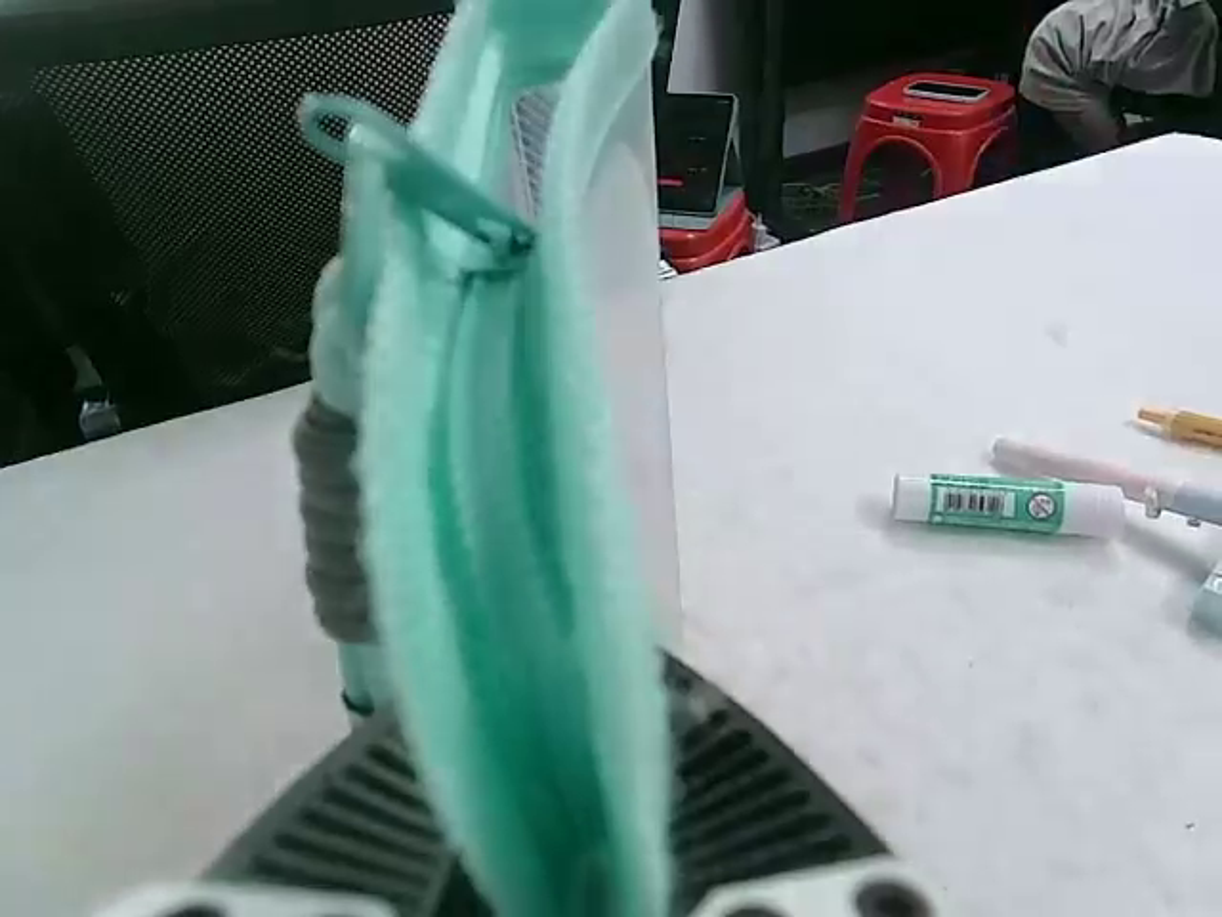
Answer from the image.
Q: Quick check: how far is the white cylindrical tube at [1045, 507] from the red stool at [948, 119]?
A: 1.434 metres
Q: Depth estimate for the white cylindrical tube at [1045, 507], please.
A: 0.318 metres
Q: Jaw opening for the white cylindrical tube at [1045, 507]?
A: 0.019 metres
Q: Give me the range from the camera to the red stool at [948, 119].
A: 1.536 metres
